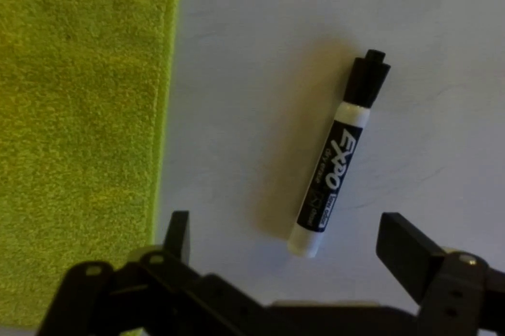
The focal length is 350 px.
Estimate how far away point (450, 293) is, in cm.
9.2
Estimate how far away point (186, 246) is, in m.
0.137
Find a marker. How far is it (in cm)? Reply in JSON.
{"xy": [369, 70], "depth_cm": 18.3}
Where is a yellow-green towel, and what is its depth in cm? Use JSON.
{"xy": [40, 72], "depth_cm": 18.3}
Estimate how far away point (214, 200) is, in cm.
21.9
